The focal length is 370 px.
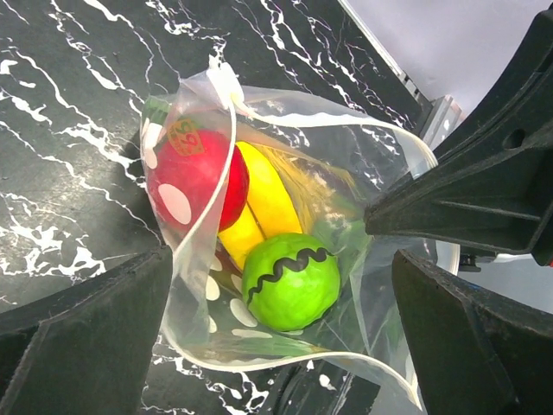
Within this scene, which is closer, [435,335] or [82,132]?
[435,335]

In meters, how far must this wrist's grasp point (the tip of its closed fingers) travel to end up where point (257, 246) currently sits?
0.165

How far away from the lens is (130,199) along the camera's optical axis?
1.205 ft

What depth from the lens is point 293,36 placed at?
50.0 cm

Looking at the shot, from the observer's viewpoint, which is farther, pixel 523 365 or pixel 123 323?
pixel 123 323

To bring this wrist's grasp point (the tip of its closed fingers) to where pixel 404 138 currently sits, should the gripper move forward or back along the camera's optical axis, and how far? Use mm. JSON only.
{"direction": "forward", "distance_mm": 25}

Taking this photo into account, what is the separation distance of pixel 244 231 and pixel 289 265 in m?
0.060

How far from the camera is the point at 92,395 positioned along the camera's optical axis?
90 millimetres

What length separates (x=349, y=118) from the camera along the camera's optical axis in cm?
16.8

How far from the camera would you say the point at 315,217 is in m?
0.301

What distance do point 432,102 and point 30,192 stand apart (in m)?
0.609

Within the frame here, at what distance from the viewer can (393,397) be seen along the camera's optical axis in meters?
0.499

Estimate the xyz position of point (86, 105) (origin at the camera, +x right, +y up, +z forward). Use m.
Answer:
(-0.180, 0.097, 0.359)

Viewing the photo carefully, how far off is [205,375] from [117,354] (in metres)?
0.306

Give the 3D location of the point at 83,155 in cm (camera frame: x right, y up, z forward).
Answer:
(-18.0, 4.9, 35.2)

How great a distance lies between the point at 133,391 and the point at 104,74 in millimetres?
341

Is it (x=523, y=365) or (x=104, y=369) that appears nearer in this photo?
(x=523, y=365)

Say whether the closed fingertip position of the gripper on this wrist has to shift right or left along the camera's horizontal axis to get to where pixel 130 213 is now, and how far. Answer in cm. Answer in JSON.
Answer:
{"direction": "left", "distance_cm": 14.3}

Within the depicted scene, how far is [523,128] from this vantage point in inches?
5.81

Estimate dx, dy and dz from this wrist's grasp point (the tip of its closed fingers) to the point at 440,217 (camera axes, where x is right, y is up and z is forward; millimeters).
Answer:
(81, 14, 36)

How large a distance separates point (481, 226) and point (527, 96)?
67 mm

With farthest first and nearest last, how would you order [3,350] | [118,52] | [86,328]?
1. [118,52]
2. [86,328]
3. [3,350]

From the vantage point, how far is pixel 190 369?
0.372 meters

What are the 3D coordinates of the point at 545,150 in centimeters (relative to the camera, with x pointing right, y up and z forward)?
(11.4, 2.4, 15.4)

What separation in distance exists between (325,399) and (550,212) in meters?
0.372

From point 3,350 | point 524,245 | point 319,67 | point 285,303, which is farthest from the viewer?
point 319,67

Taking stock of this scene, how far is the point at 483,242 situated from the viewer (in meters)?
0.184
